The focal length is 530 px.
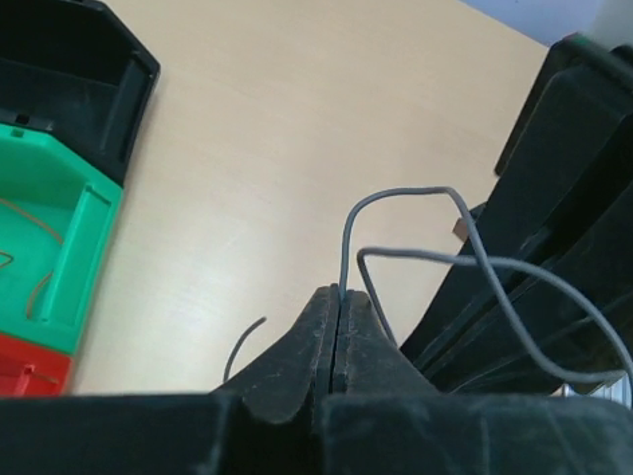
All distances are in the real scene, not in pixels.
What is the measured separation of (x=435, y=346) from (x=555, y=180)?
0.06 m

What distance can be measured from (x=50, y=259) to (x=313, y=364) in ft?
1.11

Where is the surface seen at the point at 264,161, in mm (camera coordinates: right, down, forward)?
(-44, -65, 461)

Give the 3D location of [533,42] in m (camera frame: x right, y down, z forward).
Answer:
(0.276, -0.250, 0.647)

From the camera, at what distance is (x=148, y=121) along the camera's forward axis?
44.9cm

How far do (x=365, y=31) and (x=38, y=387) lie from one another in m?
0.46

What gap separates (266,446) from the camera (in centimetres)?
4.5

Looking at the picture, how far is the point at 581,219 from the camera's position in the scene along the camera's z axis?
0.430ft

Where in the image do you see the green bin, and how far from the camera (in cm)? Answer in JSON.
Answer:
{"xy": [11, 234], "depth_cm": 37.8}

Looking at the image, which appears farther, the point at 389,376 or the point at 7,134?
the point at 7,134

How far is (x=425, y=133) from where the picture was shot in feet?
1.72

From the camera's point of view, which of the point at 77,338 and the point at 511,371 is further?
the point at 77,338

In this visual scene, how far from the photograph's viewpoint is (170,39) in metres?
0.49

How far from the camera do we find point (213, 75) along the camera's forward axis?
0.49 meters

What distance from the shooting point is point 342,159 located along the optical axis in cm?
48.4

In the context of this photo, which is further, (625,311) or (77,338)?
(77,338)

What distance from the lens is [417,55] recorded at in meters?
0.57

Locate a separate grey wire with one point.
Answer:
(400, 192)

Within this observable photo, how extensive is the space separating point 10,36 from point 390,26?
367 mm
